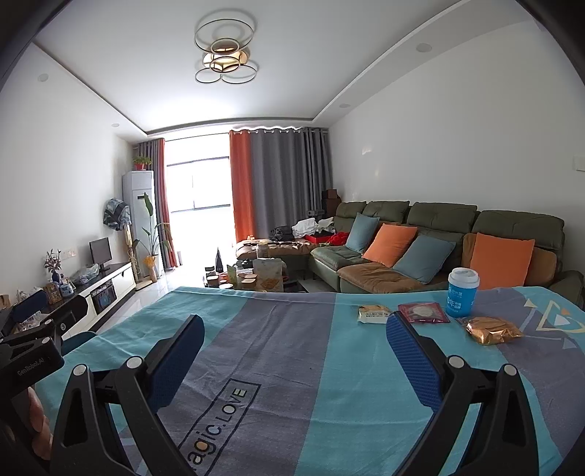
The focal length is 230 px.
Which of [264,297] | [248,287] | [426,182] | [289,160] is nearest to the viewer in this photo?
[264,297]

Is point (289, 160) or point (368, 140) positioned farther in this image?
point (289, 160)

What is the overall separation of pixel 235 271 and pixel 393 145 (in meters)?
2.086

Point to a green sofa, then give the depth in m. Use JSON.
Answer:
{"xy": [444, 216], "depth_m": 1.400}

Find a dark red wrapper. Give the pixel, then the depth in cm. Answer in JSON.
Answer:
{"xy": [423, 312], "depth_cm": 33.5}

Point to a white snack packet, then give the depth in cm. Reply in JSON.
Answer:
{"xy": [373, 314], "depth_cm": 34.1}

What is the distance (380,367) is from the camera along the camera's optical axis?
232mm

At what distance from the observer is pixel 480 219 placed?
111.1 cm

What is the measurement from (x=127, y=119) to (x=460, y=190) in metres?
3.814

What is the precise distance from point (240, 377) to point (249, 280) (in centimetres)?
90.5

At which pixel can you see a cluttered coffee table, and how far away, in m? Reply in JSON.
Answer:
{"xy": [252, 278], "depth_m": 1.141}

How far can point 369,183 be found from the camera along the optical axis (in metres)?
2.675

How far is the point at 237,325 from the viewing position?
347 mm

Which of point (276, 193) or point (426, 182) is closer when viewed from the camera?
point (426, 182)

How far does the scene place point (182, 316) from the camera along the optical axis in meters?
0.371

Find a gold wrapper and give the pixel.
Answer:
[492,330]

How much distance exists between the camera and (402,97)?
172.6 centimetres

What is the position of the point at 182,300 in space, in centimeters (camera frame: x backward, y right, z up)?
(-43.9, -24.4, -10.0)

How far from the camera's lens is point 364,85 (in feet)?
6.523

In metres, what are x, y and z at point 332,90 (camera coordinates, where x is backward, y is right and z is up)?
(-2.280, 0.489, 2.072)

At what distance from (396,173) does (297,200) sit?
1.945m

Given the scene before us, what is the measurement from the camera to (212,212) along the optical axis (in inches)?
142.56

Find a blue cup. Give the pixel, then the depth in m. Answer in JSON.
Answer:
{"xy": [463, 292], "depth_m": 0.287}
